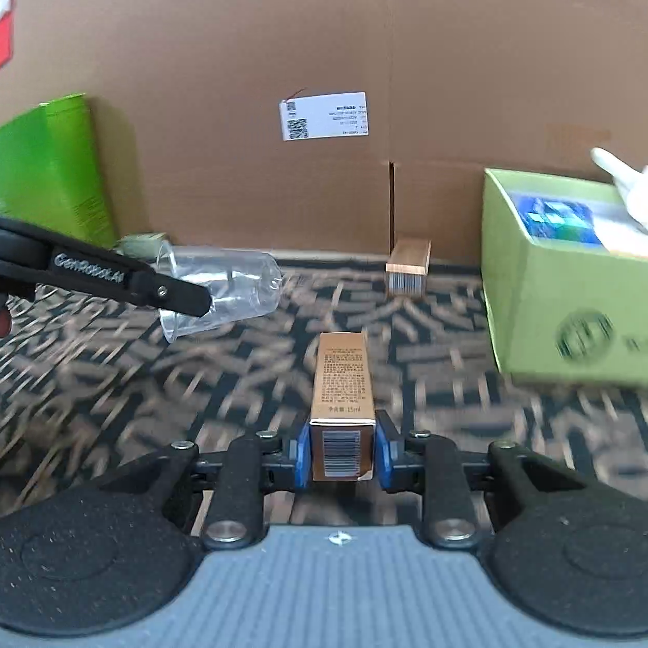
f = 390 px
**Question:** Suppose the fingers open to 5 centimeters. Is the brown barcode box at (343,419) too wide to slip between them?
**Answer:** No

**Question:** Toward the brown barcode box at (343,419): does the light green box at (573,312) go closer to the camera or farther from the camera?
**Answer:** Closer

**Question:** Getting the light green box at (573,312) to the brown barcode box at (343,419) means moving it which way on screen, right or left?
**Answer:** Left

**Question:** Take the brown barcode box at (343,419) as the reference point: in the frame, is the light green box at (573,312) up or down from it?
**Answer:** Up

